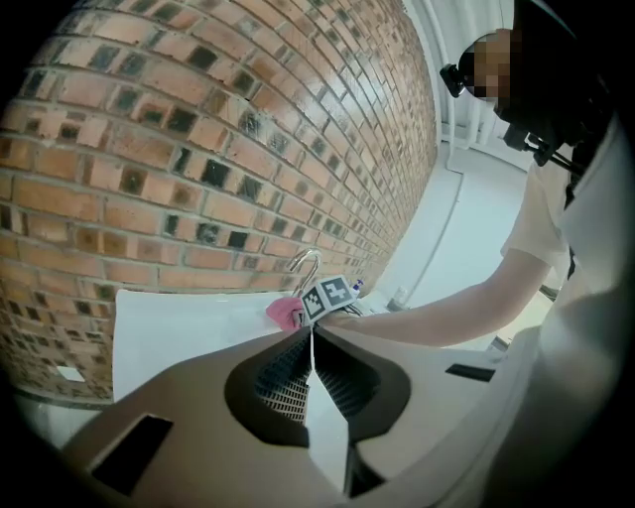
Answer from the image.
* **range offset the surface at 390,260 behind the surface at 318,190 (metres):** 1.11
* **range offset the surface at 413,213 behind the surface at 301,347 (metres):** 1.31
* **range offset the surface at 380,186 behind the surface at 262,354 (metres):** 0.60
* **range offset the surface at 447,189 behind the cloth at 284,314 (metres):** 0.84
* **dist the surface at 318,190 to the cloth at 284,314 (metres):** 0.38
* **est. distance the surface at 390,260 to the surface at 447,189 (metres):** 1.04
